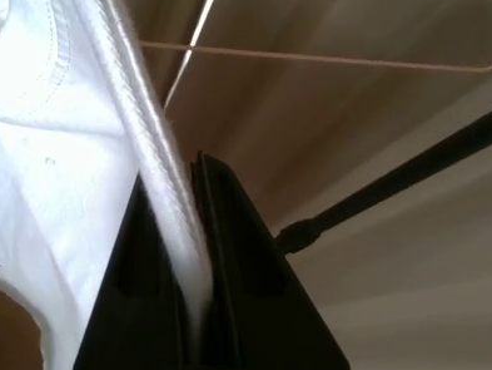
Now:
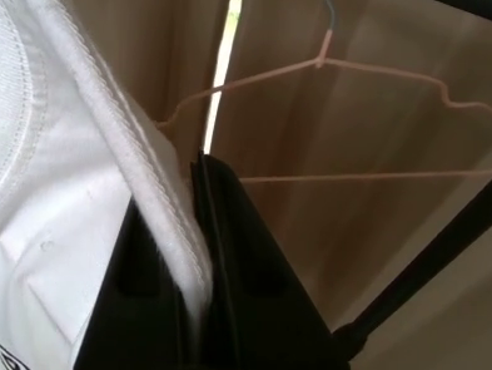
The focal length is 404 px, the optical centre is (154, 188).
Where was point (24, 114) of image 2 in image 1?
moved
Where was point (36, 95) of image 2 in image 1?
moved
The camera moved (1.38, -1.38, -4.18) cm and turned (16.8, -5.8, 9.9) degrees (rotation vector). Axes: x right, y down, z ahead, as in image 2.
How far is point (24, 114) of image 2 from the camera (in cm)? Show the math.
Same point in image 1: it moved, so can't triangulate
Depth ≈ 14.3 cm
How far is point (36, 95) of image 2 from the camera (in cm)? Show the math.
Same point in image 1: it moved, so can't triangulate
Depth ≈ 13.8 cm
